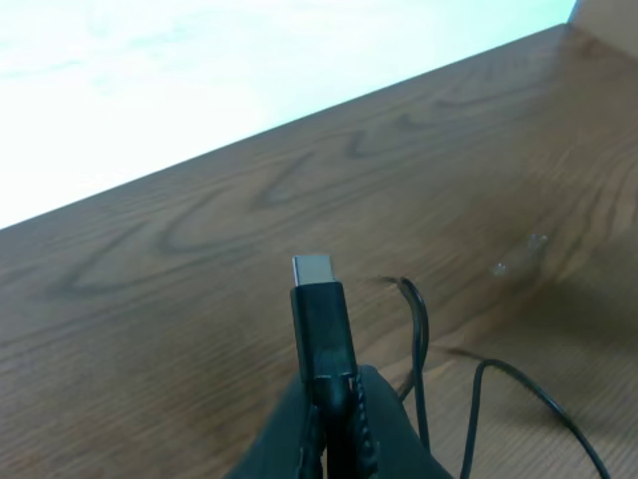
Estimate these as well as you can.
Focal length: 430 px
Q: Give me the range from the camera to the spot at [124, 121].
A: around 0.433 m
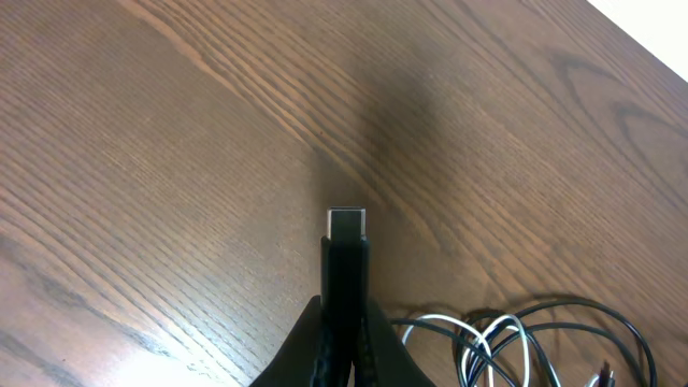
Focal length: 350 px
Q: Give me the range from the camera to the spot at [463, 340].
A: around 0.290 m
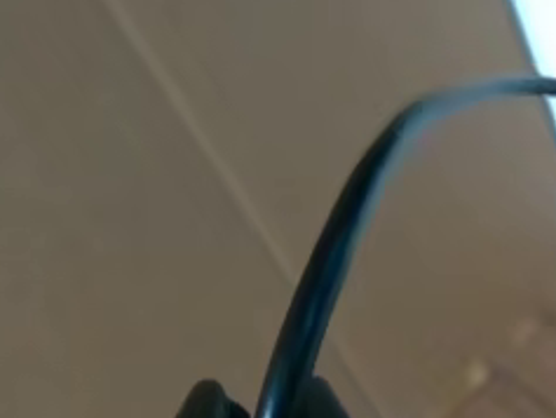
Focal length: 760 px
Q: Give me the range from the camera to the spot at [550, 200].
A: around 0.574 m
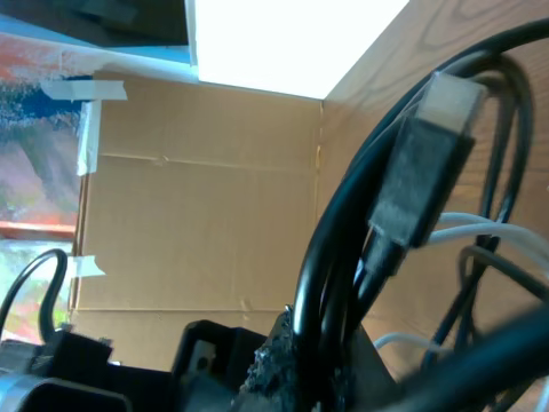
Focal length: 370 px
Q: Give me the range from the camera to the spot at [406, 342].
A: around 0.528 m
